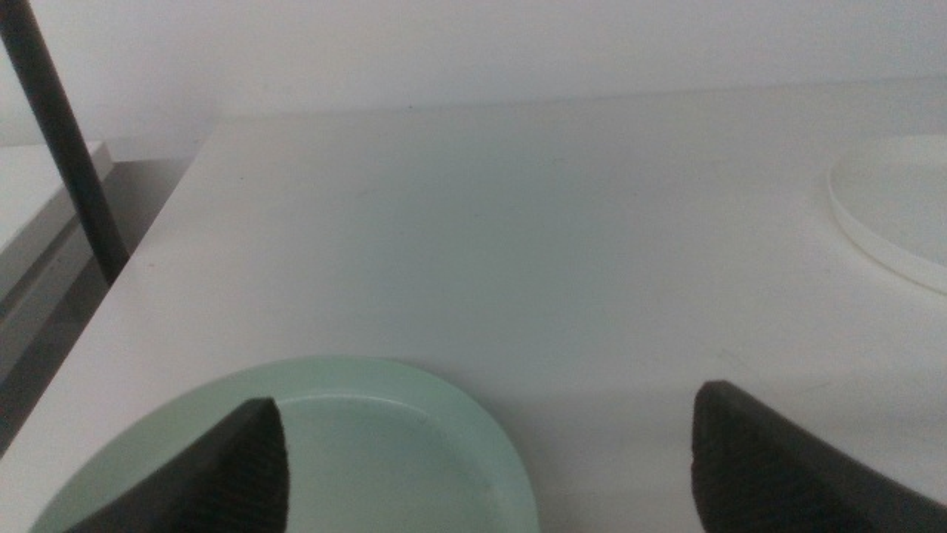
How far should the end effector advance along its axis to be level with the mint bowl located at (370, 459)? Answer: Approximately 13.7 centimetres.
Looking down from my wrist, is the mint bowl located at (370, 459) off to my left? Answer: Yes
